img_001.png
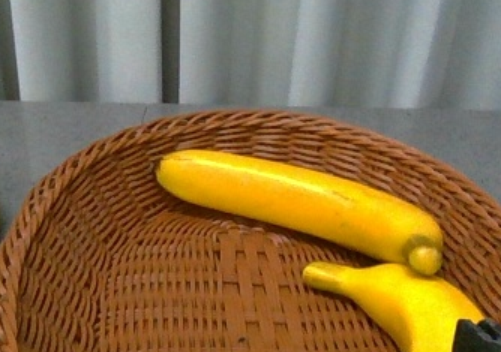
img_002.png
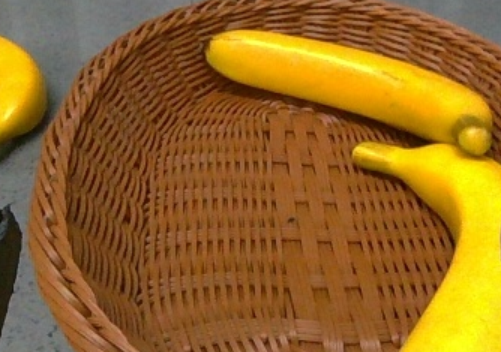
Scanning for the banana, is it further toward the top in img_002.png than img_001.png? yes
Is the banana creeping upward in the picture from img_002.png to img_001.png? no
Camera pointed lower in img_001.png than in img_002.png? no
